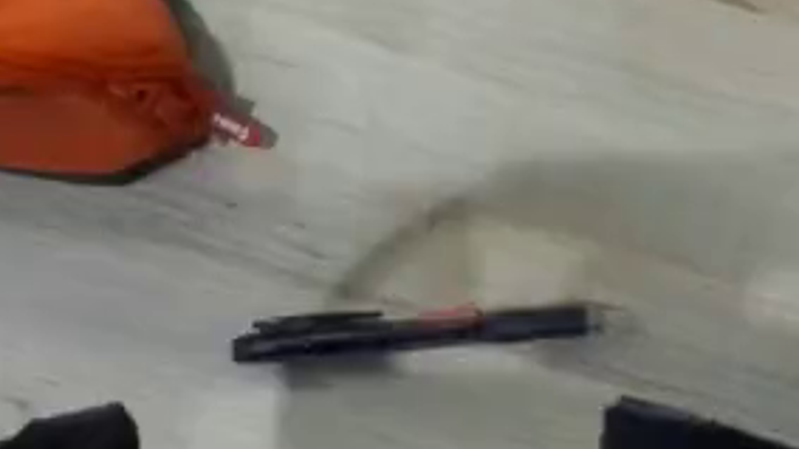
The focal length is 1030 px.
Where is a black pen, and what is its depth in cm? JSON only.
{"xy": [314, 334], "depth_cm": 37.1}
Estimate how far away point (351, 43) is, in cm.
36.6
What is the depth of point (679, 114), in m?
0.36
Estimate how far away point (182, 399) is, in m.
0.39
